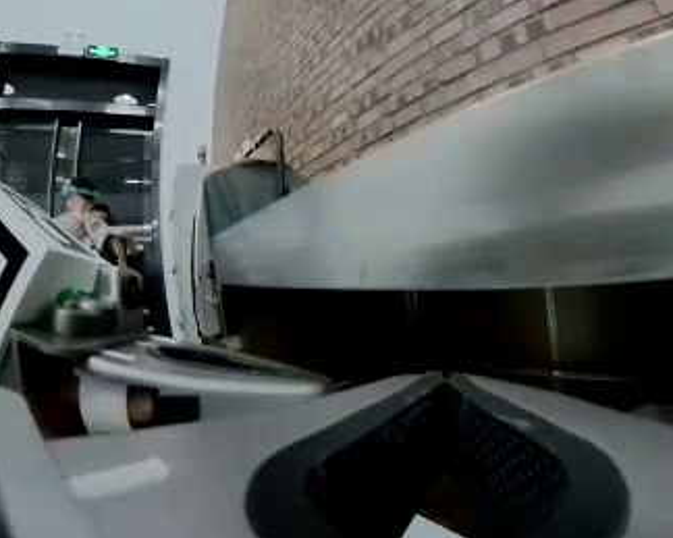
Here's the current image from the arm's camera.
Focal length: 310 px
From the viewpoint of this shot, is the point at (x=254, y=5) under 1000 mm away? No
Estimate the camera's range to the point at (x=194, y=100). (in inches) Around 128.1 in
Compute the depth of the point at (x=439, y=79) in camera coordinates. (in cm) Around 71.4 cm
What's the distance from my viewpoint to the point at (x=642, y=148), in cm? Around 5.9 cm
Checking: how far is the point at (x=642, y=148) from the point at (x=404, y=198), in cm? Around 11.0 cm
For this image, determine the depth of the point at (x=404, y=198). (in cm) Around 15.3 cm
